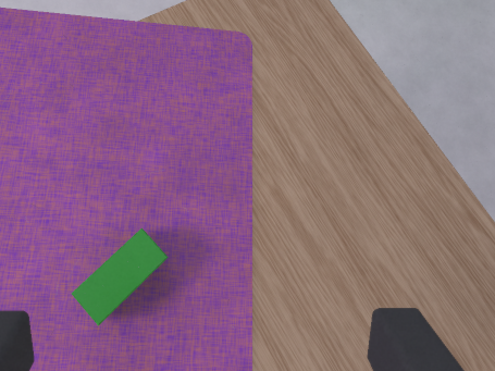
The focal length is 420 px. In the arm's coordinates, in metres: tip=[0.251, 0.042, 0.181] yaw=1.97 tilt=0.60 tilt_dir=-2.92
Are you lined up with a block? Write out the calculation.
Block: pixel (119, 276)
Where the gripper would land, going straight down: (165, 291)
Offset right in the image ≈ -0.037 m
Offset up in the image ≈ 0.013 m
Image right, in the arm's axes = (cos(yaw), sin(yaw)) = (cos(1.97), sin(1.97)) = (-0.389, 0.921)
Image up, in the arm's axes = (-sin(yaw), cos(yaw)) = (-0.921, -0.389)
Move = offset right × image right + offset up × image up = -0.037 × (-0.389, 0.921) + 0.013 × (-0.921, -0.389) = (0.002, -0.039) m
Target = tip + move = (0.251, 0.042) + (0.002, -0.039) = (0.253, 0.003) m
Distance to move = √(0.002² + (-0.039)²) = 0.039 m
Lined up (within 0.02 m)? 0.039 ≥ 0.02, so no
